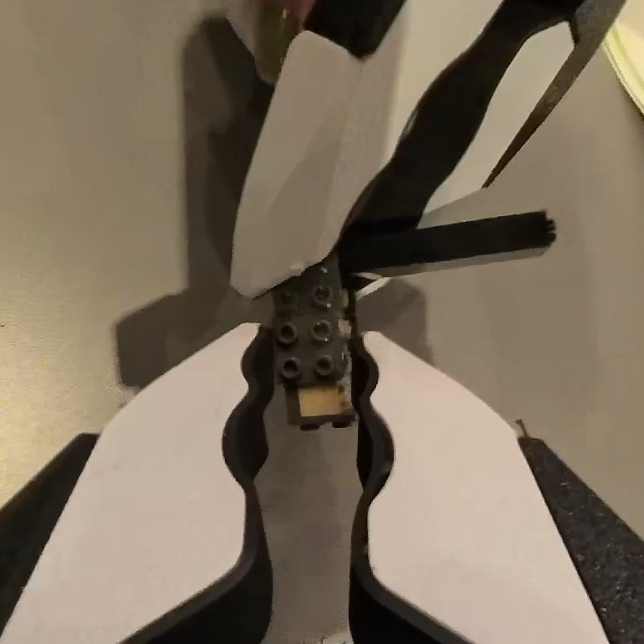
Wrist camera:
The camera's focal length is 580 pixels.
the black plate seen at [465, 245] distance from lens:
130mm
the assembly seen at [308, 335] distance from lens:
135mm
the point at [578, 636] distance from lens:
62mm
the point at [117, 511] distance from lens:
77mm
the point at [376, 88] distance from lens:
109mm
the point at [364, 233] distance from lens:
153mm
